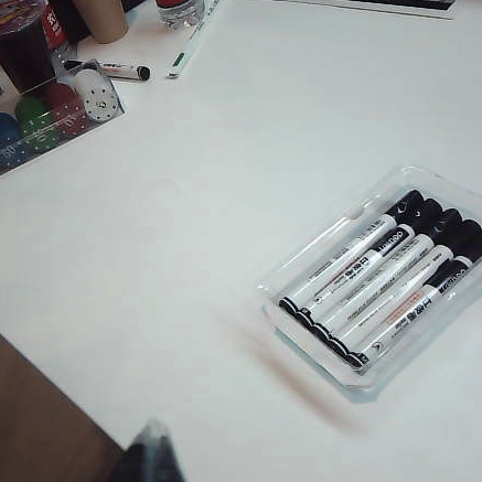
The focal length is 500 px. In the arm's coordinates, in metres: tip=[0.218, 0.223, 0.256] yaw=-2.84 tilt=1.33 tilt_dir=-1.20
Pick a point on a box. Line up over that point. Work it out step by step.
Box: at (357, 385)
Spot straight below the gripper: below the image
Error right in the image ~ 0.052 m
Error up in the image ~ 0.119 m
Image right, in the arm's axes = (cos(yaw), sin(yaw)) = (cos(-2.84), sin(-2.84)) = (-0.955, -0.297)
Image up, in the arm's axes = (-sin(yaw), cos(yaw)) = (0.297, -0.955)
Move = error right * image right + error up * image up = 0.052 * (-0.955, -0.297) + 0.119 * (0.297, -0.955) = (-0.014, -0.129) m
Target = tip + move = (0.218, 0.223) + (-0.014, -0.129) = (0.204, 0.094) m
Length of the move = sqrt((-0.014)**2 + (-0.129)**2) = 0.130 m
Lined up before the move (within 0.02 m)? 0.130 >= 0.02, so no
